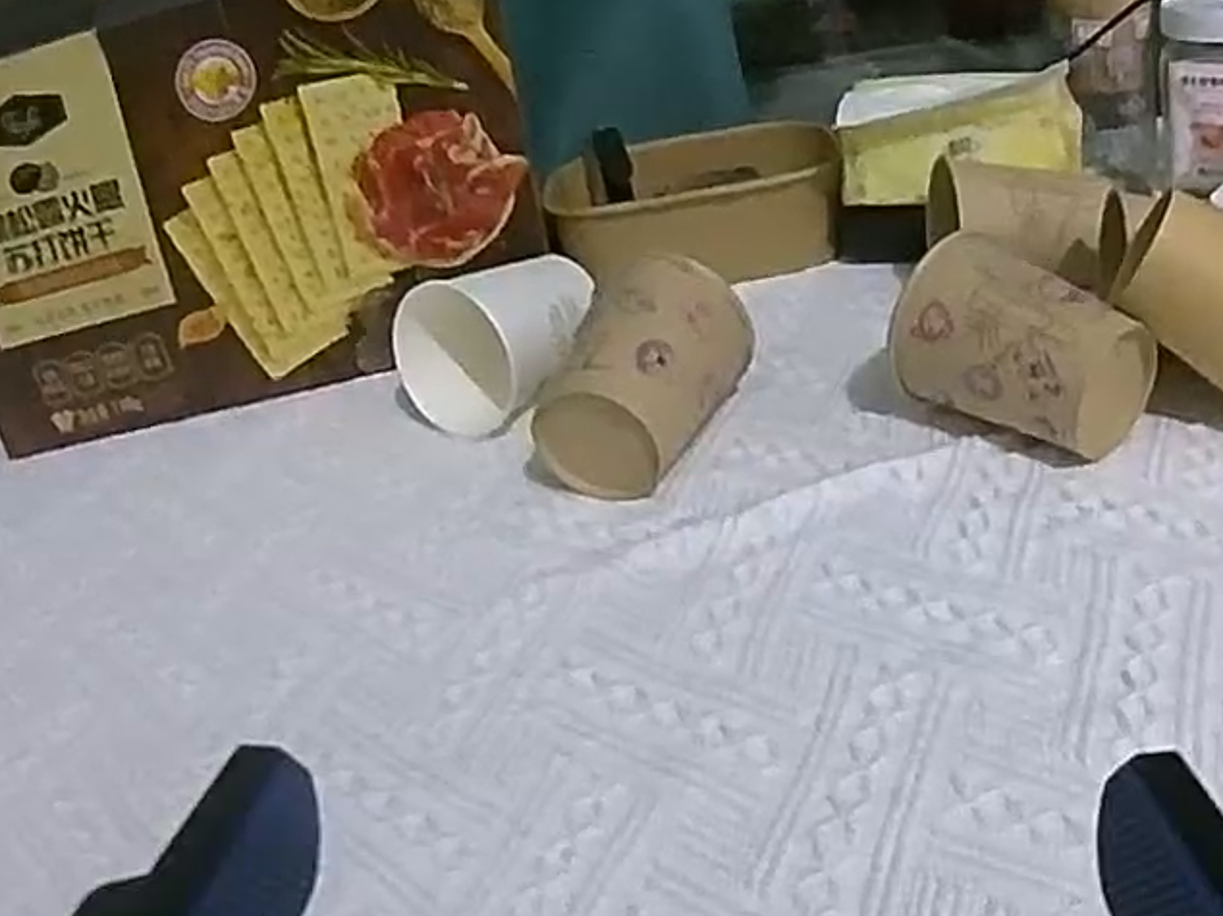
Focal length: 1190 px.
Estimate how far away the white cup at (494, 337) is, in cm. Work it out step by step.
True span ≈ 6.7 cm
Opposite edges: (480, 271), (513, 421)
Span in pixels = √((513 - 480)² + (421 - 271)²) = 154 px
Depth = focal length × true span / span in pixels = 1190 × 6.7 / 154 = 51.8 cm
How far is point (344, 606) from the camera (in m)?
0.423
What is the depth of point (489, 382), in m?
0.523
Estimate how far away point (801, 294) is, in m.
0.610
